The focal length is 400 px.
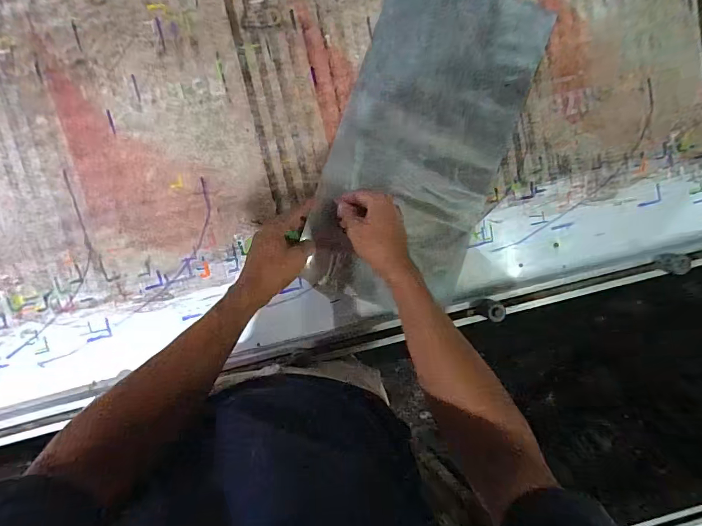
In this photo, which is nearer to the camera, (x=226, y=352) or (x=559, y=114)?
(x=226, y=352)

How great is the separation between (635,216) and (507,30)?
34.7 cm

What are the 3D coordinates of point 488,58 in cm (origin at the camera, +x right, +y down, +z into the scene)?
(20.3, -30.1, 59.6)

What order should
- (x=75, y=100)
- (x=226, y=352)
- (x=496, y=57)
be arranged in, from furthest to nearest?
(x=496, y=57) > (x=75, y=100) > (x=226, y=352)

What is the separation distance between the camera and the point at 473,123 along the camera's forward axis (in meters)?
0.604

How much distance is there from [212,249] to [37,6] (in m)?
0.388

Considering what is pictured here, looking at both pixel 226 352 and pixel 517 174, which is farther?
pixel 517 174

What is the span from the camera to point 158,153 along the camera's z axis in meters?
0.564

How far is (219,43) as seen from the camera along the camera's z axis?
1.826 ft

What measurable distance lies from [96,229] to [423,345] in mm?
481

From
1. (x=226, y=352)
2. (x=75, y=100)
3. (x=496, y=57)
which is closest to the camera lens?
(x=226, y=352)

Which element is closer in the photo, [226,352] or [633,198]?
[226,352]

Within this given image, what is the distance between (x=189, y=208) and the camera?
1.890 ft

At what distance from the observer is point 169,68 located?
1.811 ft

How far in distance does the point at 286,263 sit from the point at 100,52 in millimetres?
393

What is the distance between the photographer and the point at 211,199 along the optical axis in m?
0.579

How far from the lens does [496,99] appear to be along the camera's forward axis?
1.972 feet

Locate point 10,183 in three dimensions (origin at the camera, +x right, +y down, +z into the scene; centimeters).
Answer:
(-47.0, -10.9, 54.6)

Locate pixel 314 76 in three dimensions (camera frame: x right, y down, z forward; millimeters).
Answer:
(-52, -267, 576)

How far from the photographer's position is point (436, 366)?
44.0cm

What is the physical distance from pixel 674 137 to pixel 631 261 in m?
0.203

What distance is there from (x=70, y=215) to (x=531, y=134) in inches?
26.89

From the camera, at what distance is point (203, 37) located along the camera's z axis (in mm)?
553
